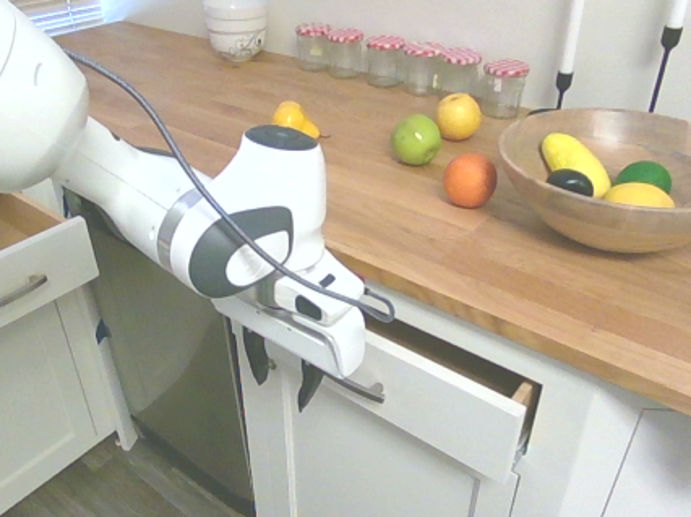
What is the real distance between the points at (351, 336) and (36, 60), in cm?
39.4
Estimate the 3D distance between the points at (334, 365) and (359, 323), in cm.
5.6
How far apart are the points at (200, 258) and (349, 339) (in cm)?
19.3
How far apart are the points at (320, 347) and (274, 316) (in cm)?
6.5
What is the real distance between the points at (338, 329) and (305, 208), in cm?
12.9
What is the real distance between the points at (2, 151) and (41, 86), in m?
0.042
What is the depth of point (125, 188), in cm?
56.7
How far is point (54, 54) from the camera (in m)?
0.360
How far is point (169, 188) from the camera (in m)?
0.554
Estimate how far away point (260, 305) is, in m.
0.700
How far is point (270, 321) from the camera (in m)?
0.701
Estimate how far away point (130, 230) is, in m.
0.575
